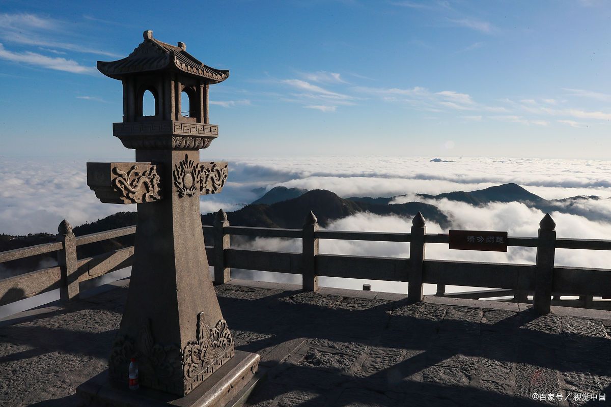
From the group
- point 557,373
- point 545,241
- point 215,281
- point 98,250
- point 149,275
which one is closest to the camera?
point 149,275

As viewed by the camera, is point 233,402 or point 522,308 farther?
point 522,308

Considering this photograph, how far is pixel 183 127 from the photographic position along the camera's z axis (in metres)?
4.55

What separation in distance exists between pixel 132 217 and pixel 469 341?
4208cm

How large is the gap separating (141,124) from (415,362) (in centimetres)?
488

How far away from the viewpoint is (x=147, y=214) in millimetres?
4645

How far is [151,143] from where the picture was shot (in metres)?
4.56

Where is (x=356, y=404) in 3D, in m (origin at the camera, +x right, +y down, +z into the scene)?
(0.61, 2.43, 4.99)

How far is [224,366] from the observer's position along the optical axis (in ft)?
16.8

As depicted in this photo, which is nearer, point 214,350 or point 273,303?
point 214,350

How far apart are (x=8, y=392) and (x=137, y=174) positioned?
3582 millimetres

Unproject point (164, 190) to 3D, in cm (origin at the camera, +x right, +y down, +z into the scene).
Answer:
(-156, -14, 457)

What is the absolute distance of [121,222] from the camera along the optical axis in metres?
48.6

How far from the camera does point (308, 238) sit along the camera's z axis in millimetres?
9172

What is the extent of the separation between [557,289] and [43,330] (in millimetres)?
9507

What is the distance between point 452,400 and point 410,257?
381 cm

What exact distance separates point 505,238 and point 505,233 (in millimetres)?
113

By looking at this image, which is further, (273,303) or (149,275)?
(273,303)

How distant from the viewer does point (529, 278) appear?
26.6 feet

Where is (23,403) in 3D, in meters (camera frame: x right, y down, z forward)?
(-3.42, 2.43, 5.02)

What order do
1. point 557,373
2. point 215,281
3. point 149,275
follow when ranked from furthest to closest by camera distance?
point 215,281 → point 557,373 → point 149,275

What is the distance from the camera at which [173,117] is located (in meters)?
4.52

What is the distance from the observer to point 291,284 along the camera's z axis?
9.91 meters
